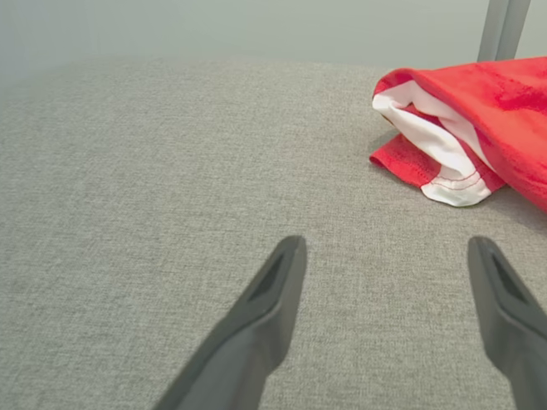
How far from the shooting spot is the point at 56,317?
198 millimetres

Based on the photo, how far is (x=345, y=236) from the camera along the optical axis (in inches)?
8.31

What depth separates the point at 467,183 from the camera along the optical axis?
0.690 ft

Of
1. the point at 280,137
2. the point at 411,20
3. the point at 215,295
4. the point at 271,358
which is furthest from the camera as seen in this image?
the point at 411,20

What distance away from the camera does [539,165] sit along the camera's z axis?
0.187 meters

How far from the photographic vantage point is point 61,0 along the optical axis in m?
0.776

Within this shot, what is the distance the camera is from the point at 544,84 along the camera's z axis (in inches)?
8.79

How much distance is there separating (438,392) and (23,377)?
0.164 m

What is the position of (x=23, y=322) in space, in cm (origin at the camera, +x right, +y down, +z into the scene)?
(-10.6, 5.1, 19.8)

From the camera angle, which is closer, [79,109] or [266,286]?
[266,286]

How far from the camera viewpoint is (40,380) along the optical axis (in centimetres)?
17.7

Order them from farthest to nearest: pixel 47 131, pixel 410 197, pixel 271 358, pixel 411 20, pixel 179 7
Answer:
1. pixel 179 7
2. pixel 411 20
3. pixel 47 131
4. pixel 410 197
5. pixel 271 358

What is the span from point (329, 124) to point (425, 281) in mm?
156

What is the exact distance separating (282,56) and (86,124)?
481 mm

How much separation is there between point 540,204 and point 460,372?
0.103 m

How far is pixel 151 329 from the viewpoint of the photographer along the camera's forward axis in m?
0.187

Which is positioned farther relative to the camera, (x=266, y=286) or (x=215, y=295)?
(x=215, y=295)

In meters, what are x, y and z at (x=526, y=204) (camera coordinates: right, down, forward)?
(0.147, -0.001, 0.212)

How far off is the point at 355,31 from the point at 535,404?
2.341 ft

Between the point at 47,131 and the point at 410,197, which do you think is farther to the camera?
the point at 47,131

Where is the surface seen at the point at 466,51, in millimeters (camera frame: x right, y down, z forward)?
(329, -269, 658)

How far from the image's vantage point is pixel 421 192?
230 mm

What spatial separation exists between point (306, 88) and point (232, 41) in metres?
0.439
